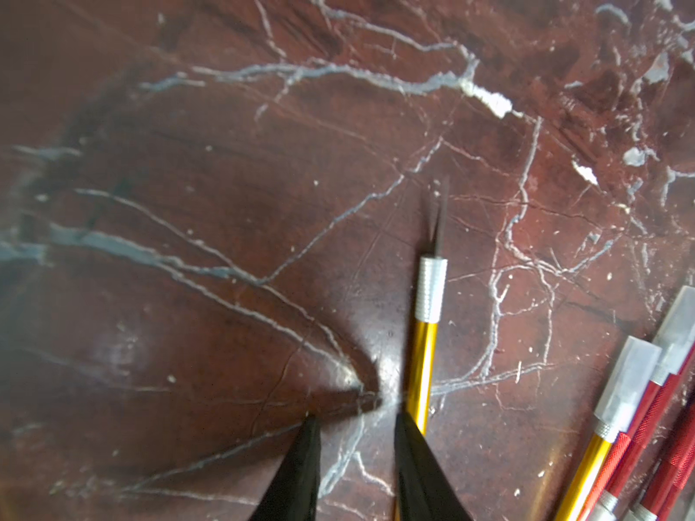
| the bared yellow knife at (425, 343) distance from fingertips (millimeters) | 34 |
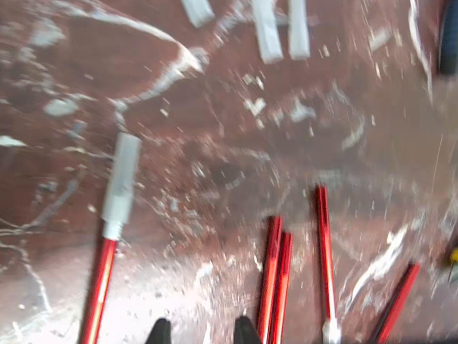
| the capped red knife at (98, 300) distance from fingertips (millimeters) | 76 |
